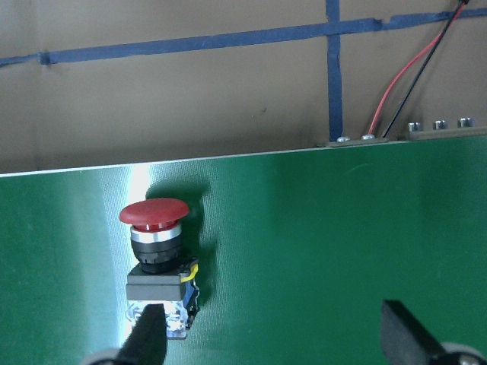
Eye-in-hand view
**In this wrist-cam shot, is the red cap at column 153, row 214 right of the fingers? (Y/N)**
N

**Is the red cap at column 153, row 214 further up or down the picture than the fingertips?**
The red cap at column 153, row 214 is further up in the picture.

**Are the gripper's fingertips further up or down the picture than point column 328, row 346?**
In the picture, the gripper's fingertips appear further up.

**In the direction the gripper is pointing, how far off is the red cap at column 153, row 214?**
The red cap at column 153, row 214: 4.2 cm.

